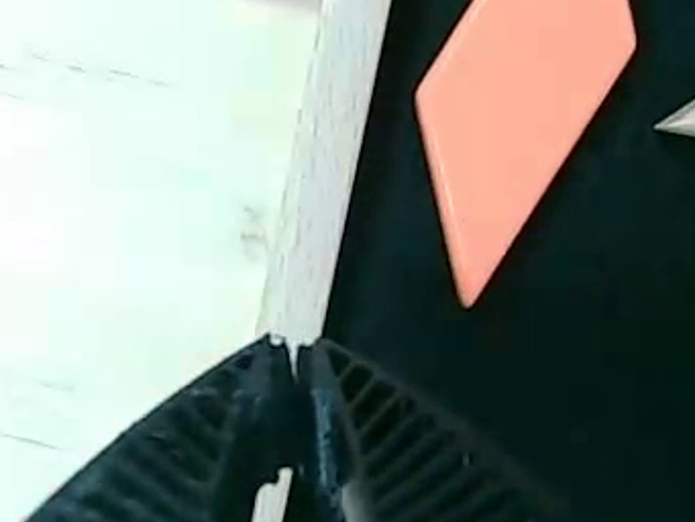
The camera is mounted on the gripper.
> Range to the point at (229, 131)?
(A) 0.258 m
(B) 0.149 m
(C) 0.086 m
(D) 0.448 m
B
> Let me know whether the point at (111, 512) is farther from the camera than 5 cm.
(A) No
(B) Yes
B
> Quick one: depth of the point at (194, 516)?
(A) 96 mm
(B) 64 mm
A
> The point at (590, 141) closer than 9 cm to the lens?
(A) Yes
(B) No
B
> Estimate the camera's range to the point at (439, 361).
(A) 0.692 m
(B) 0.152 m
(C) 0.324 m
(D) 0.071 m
B
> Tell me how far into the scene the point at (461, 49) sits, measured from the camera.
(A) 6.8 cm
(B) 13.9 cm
B
